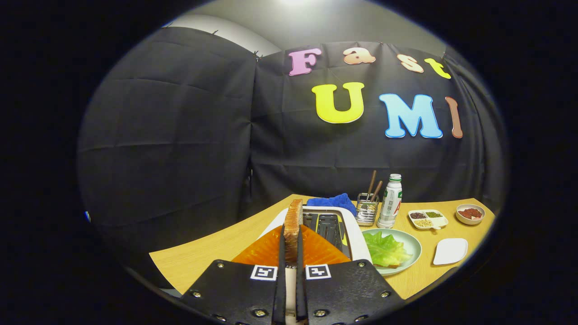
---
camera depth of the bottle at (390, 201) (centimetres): 34.7
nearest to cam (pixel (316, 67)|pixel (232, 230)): pixel (232, 230)
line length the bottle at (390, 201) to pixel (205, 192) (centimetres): 80.4
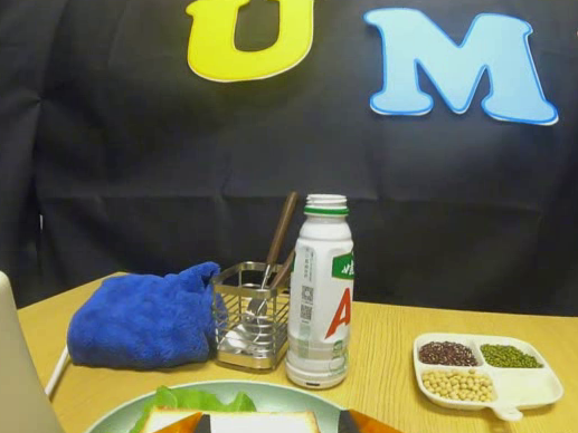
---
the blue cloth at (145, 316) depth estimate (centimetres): 33.7
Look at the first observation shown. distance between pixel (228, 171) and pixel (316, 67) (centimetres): 93.6
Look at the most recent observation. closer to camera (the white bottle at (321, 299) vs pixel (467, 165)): white bottle at (321, 299)
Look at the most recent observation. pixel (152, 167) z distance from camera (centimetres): 68.4
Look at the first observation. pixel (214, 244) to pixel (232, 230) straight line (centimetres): 8.7
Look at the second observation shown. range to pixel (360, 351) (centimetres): 37.0
